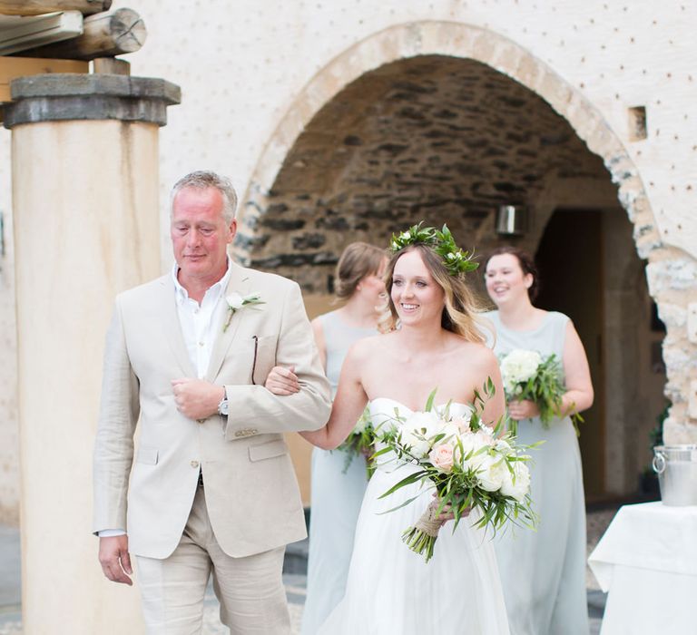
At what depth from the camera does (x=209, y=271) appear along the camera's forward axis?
3734 millimetres

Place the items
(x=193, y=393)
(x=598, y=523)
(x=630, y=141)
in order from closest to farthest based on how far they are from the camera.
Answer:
(x=193, y=393) < (x=630, y=141) < (x=598, y=523)

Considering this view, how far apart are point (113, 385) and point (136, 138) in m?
1.83

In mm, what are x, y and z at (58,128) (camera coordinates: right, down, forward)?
(-1207, -787, 5273)

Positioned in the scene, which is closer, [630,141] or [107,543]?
[107,543]

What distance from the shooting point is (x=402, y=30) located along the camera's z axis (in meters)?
8.39

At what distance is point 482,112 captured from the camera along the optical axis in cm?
970

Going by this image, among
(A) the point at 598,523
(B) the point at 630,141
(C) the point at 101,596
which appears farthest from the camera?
(A) the point at 598,523

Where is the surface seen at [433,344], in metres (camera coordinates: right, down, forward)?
(0.28, 0.09, 4.13)

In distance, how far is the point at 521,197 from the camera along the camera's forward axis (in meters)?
11.1

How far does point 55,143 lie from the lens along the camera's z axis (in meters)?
5.28

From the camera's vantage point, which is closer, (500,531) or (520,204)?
(500,531)

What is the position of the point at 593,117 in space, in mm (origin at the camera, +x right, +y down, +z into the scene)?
(1408, -1147, 7266)

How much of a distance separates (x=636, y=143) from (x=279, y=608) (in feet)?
13.6

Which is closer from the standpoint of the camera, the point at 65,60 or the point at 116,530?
the point at 116,530

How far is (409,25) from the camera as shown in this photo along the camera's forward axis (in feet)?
27.3

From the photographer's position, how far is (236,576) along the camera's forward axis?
3750mm

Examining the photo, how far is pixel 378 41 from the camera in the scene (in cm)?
856

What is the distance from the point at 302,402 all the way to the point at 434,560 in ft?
2.12

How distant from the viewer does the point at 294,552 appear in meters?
8.59

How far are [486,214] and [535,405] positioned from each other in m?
5.13

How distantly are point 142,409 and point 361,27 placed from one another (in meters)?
5.45

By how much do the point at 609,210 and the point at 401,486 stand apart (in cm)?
839
